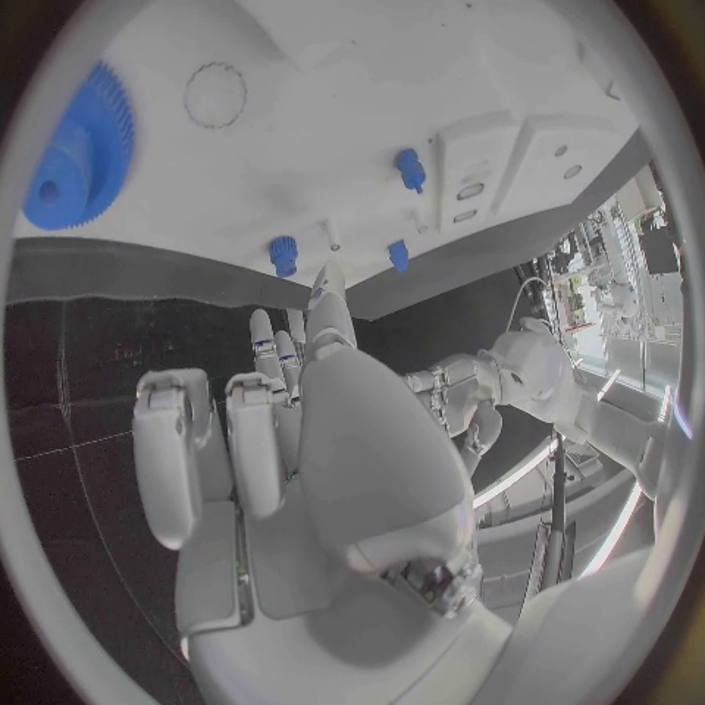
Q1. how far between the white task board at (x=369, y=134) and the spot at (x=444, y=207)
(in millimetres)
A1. 98 mm.

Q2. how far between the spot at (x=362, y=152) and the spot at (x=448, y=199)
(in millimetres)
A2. 86 mm.

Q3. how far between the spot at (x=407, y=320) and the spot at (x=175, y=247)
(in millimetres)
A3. 891 mm.

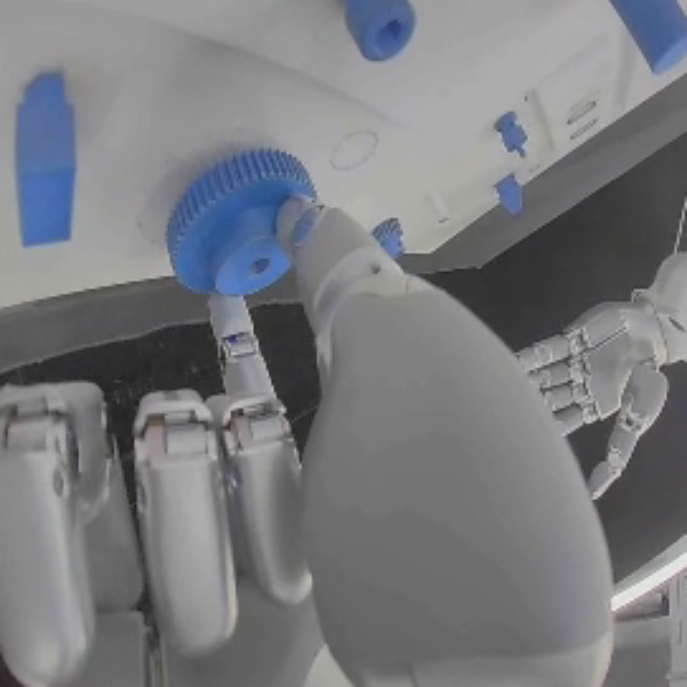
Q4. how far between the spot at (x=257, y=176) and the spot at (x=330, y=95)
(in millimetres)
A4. 35 mm.

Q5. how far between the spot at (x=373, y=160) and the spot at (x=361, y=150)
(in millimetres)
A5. 15 mm.

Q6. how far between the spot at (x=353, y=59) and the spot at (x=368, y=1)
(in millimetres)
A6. 29 mm.

